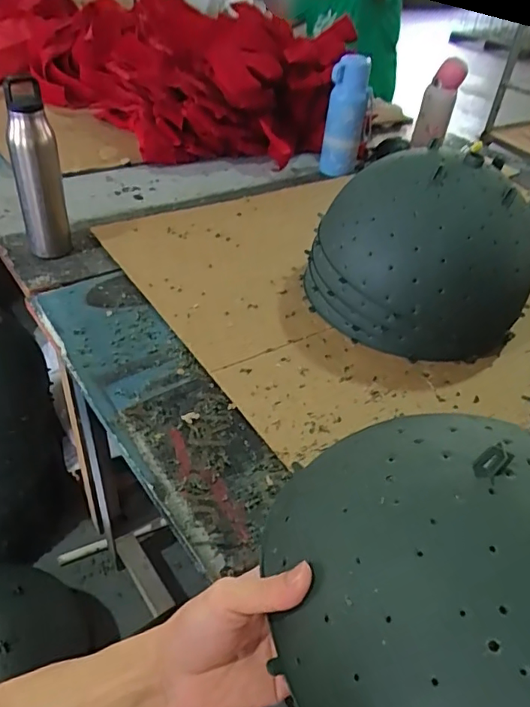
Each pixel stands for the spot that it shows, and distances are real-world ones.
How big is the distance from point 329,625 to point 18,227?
0.868 m

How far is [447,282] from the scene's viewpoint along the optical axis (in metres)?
0.634

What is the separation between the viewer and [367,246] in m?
0.660

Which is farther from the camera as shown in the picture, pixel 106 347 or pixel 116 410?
pixel 106 347

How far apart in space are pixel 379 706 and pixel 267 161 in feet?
3.464

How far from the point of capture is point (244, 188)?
41.77 inches

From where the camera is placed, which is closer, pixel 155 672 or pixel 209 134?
pixel 155 672

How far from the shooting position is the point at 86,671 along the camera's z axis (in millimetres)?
350

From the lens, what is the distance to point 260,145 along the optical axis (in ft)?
3.637

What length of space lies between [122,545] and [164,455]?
2.271 feet

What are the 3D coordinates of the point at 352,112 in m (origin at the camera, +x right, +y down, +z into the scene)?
(0.170, -0.466, 1.035)

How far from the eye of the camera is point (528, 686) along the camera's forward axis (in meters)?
0.253

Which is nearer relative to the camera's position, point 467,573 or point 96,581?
point 467,573

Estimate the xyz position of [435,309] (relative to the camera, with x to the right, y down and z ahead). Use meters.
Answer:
(0.209, -0.054, 0.652)

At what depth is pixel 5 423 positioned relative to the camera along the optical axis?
3.270ft

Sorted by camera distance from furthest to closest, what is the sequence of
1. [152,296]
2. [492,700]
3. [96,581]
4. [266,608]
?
[96,581]
[152,296]
[266,608]
[492,700]

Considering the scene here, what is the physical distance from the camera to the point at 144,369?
0.650 m

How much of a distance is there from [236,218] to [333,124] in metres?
0.309

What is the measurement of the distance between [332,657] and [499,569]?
0.340 ft

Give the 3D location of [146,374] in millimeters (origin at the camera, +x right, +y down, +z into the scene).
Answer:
(-143, 26, 644)

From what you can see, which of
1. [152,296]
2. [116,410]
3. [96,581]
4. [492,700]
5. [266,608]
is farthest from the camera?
[96,581]

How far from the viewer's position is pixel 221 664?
340mm

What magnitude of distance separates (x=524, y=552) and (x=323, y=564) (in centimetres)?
10.9
